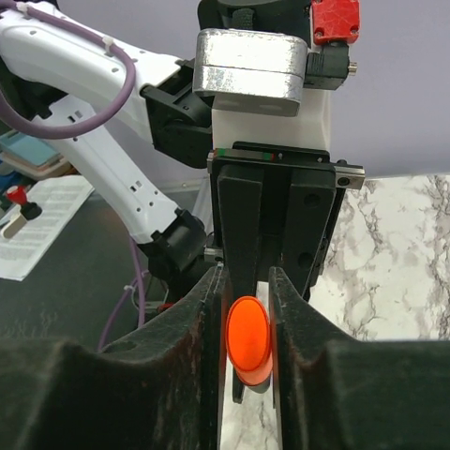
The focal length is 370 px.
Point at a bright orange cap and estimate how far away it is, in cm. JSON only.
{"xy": [248, 337], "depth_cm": 12.2}
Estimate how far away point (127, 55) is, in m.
0.303
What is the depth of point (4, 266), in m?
0.736
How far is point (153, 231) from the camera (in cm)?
48.1
